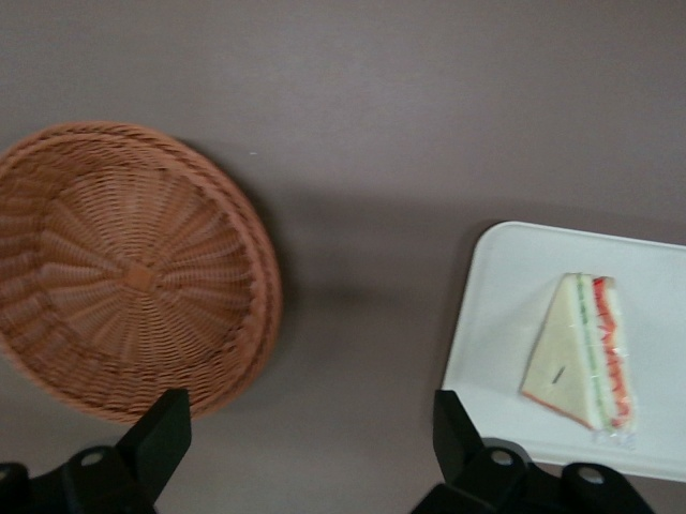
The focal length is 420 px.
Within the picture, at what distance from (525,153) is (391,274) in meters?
0.17

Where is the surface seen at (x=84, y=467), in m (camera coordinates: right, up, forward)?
(-0.064, -0.050, 0.100)

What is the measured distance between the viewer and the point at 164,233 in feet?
1.32

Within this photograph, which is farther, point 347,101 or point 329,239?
point 329,239

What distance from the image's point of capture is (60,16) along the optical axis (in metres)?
0.37

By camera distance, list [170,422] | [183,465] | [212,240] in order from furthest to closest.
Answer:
[183,465] → [212,240] → [170,422]

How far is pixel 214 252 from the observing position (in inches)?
15.95

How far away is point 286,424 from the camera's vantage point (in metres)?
0.48

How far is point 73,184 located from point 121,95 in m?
0.10

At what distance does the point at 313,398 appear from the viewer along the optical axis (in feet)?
1.53

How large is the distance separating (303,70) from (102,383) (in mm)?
374

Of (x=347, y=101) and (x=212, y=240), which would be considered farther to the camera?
(x=212, y=240)

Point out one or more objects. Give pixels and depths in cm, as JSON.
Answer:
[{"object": "basket", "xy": [128, 268], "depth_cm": 41.6}, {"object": "sandwich", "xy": [579, 352], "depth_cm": 37.4}, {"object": "tray", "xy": [482, 322], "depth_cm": 43.2}]

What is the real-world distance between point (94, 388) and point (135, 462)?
380 mm

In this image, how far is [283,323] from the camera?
0.44 metres

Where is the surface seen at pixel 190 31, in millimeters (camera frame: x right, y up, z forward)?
(-138, 204, 365)

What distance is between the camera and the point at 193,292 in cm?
41.9

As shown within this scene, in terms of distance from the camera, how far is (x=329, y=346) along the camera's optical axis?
44.7cm
